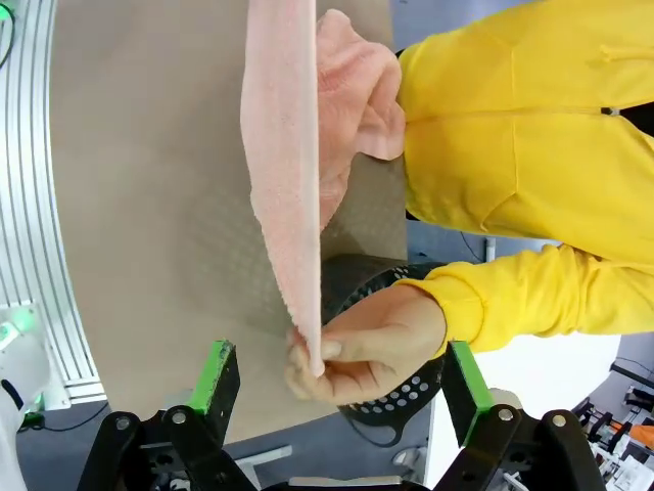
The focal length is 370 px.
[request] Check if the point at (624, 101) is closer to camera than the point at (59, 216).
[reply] yes
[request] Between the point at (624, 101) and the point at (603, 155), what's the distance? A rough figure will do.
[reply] 72 mm
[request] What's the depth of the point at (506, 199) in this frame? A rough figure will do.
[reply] 485 mm
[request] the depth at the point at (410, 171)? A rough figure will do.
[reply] 668 mm
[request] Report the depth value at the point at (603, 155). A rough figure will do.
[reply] 336 mm
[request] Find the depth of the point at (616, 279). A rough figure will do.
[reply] 367 mm
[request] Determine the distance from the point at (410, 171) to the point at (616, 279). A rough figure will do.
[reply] 412 mm
